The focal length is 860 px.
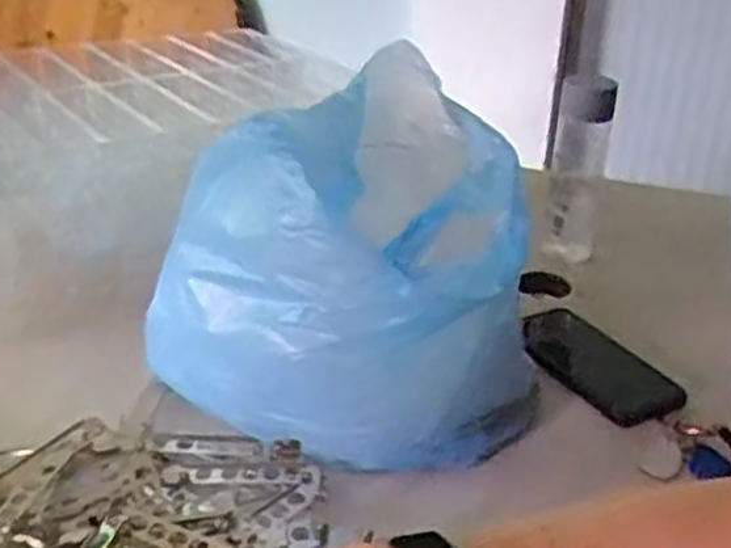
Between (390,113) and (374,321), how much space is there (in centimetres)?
25.7

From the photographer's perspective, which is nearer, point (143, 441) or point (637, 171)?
point (143, 441)

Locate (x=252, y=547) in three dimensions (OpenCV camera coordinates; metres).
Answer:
(-0.071, 0.171, 0.538)

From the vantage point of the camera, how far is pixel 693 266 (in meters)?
1.05

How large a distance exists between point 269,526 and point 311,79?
46.4 cm

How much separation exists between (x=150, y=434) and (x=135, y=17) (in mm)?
1415

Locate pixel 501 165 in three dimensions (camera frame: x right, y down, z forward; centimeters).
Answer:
(10.0, -7.9, 63.0)

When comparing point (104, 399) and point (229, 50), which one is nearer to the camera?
point (104, 399)

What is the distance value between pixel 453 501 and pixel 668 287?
0.54 m

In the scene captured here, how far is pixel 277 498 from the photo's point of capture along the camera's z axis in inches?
23.33

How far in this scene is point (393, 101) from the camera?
0.72 m

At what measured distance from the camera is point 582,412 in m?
0.68

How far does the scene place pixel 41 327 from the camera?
763 mm

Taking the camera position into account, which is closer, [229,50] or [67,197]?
[67,197]

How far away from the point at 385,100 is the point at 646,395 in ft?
1.11

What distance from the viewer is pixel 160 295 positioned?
63.5cm

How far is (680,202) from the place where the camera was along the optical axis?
1.00m

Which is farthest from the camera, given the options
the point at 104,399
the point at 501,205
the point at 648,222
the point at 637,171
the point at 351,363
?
the point at 637,171

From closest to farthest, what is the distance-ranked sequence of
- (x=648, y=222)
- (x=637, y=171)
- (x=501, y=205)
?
(x=501, y=205), (x=648, y=222), (x=637, y=171)

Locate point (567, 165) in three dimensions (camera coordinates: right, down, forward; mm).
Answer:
(218, -117, 932)

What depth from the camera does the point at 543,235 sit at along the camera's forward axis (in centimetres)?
90.4

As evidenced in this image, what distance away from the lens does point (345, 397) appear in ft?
1.89

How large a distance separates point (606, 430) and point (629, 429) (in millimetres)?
18
